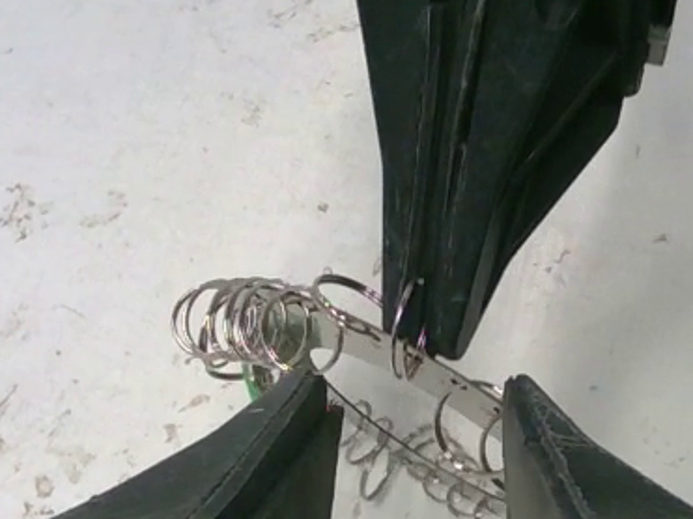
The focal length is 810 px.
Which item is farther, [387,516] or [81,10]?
[81,10]

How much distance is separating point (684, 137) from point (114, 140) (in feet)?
0.95

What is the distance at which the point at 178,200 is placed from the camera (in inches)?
16.23

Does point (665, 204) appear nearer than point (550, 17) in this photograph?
No

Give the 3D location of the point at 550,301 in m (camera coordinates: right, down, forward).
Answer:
(0.087, 0.018, 0.337)

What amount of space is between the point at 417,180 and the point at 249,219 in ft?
0.78

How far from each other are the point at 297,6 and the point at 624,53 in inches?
12.73

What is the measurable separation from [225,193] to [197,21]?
0.432 ft

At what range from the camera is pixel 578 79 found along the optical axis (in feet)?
0.56

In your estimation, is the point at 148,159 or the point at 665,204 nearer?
the point at 665,204

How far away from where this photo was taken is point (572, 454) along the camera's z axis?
3.83 inches

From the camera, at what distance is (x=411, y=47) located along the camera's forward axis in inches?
6.21

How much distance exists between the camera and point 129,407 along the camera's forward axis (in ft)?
1.16

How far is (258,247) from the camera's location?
38.6 centimetres

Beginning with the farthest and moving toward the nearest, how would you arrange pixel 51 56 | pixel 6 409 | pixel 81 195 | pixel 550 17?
pixel 51 56 → pixel 81 195 → pixel 6 409 → pixel 550 17

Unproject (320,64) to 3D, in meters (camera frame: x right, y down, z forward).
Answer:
(-0.013, -0.104, 0.443)

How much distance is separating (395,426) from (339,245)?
0.09 metres

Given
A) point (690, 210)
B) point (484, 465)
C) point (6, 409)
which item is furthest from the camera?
point (6, 409)

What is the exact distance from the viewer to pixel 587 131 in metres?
0.19

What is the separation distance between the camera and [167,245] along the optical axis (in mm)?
398

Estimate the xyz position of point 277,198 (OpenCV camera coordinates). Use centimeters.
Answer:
(-3.2, -2.9, 39.9)

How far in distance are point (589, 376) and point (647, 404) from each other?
0.082 ft

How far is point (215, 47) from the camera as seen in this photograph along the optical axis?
46.8 centimetres
